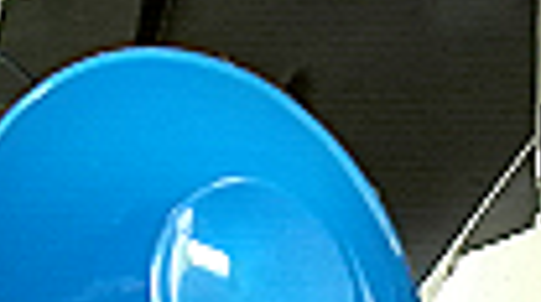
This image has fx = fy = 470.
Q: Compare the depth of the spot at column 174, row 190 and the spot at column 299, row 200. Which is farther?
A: For the spot at column 174, row 190 versus the spot at column 299, row 200, the deeper object is the spot at column 174, row 190.
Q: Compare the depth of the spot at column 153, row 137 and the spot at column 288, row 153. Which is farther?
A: For the spot at column 153, row 137 versus the spot at column 288, row 153, the deeper object is the spot at column 153, row 137.
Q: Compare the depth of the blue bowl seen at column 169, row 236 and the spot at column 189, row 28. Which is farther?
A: For the blue bowl seen at column 169, row 236 versus the spot at column 189, row 28, the deeper object is the spot at column 189, row 28.
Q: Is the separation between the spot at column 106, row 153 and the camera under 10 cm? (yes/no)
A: no
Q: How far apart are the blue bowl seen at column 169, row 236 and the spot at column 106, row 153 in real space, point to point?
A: The 3D distance between the blue bowl seen at column 169, row 236 and the spot at column 106, row 153 comes to 4.7 cm.
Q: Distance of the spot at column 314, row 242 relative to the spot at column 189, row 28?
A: The distance separating the spot at column 189, row 28 and the spot at column 314, row 242 is roughly 43.9 cm.
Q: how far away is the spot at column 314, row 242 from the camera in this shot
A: The camera sees the spot at column 314, row 242 at a depth of 17.5 cm.
